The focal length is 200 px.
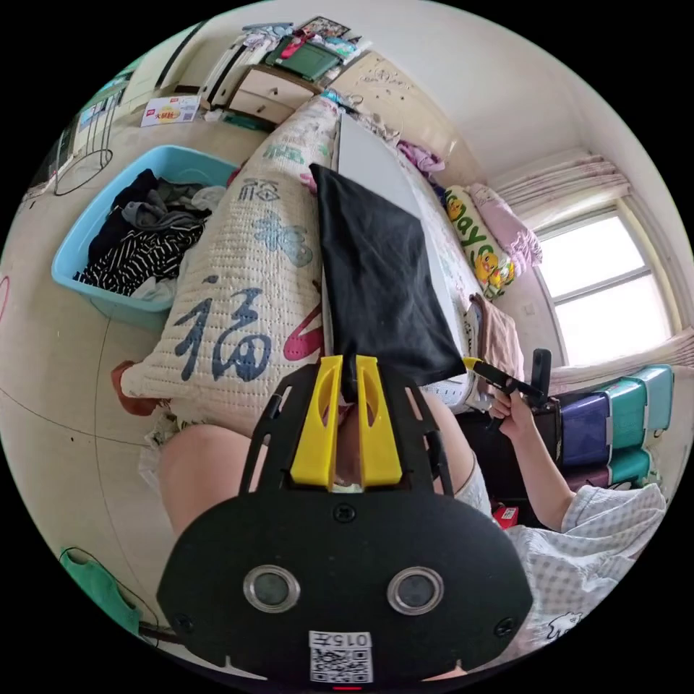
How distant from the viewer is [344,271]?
0.987ft

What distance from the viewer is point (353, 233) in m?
0.324

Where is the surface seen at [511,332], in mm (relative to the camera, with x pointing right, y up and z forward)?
(851, 111, 859)

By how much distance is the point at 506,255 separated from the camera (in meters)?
1.281

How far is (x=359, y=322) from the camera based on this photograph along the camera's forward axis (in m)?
0.292

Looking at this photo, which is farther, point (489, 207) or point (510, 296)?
point (510, 296)

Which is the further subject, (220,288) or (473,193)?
(473,193)

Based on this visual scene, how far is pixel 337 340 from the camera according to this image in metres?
0.263

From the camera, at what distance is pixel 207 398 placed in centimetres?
18.4

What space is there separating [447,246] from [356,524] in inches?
52.72

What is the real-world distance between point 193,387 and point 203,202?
0.839 m

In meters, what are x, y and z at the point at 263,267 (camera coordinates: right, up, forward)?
(-0.111, 0.113, 0.235)

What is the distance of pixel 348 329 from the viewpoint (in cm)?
27.4

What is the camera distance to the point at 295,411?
83mm

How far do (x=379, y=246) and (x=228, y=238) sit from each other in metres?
0.276

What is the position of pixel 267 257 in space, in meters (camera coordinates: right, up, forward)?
(-0.110, 0.130, 0.242)

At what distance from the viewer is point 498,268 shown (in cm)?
136.0

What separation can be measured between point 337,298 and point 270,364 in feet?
0.429

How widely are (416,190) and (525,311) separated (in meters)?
1.661

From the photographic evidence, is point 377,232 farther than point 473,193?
No

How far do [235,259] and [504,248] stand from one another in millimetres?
1936

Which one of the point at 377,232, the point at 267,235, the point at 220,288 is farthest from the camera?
the point at 377,232

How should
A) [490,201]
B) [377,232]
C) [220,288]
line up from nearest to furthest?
[220,288] → [377,232] → [490,201]
